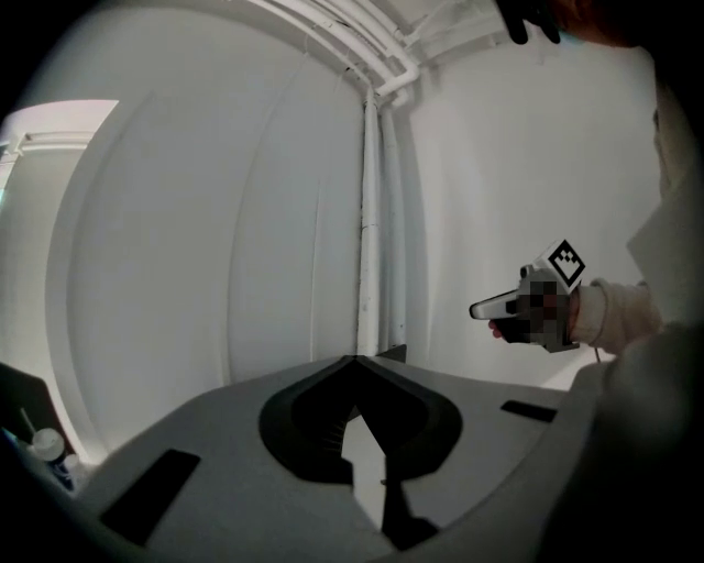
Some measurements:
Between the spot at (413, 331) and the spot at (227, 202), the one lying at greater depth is the spot at (413, 331).
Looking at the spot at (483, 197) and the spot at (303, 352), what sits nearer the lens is the spot at (303, 352).
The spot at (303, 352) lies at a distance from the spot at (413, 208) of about 108.3cm.
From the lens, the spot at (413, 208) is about 105.5cm away.
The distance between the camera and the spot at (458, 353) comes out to 83.3cm.
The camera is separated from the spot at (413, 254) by 104.1cm.
